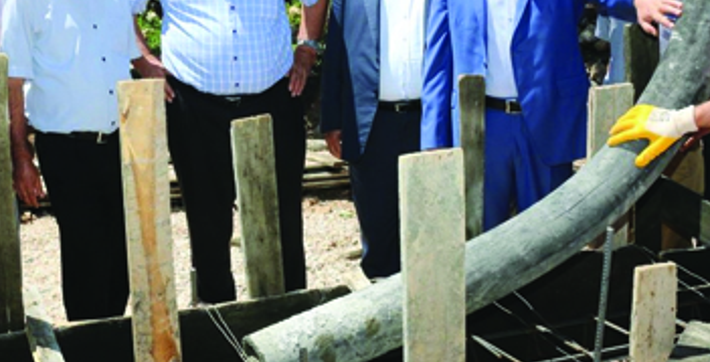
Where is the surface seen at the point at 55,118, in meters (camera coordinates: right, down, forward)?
(-1.15, -0.24, 4.10)

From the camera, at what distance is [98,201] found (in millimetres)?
4228

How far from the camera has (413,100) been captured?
4441 mm

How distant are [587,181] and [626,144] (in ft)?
0.58

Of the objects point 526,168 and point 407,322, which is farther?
point 526,168

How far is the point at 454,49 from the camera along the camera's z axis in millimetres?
4152

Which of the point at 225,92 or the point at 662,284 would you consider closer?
the point at 662,284

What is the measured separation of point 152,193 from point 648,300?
4.56 feet

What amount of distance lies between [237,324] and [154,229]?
45.0 inches

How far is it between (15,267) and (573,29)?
7.26 ft

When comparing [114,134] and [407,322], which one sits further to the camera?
[114,134]

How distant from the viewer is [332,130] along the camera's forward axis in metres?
4.65

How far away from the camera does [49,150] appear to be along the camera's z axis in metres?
4.15

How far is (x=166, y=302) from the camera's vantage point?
2.40 m

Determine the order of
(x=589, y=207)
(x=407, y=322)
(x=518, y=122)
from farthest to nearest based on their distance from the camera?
(x=518, y=122) > (x=589, y=207) > (x=407, y=322)

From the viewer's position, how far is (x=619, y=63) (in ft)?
15.4

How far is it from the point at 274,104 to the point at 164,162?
2.17 meters

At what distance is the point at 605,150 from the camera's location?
3.42m

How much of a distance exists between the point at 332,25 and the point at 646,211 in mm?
1492

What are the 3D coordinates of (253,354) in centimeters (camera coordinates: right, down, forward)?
(-28, 47, 296)

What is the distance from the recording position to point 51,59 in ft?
13.4

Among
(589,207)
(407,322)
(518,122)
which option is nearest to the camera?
(407,322)

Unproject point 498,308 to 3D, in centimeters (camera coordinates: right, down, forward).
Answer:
(48, 43, 369)
